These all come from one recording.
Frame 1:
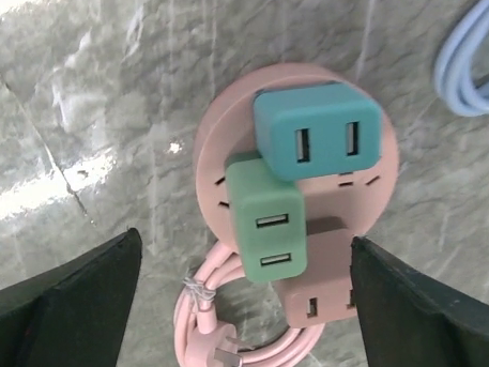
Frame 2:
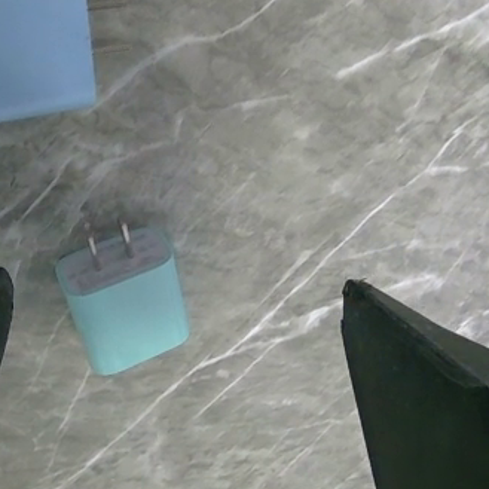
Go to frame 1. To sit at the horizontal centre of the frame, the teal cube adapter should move left.
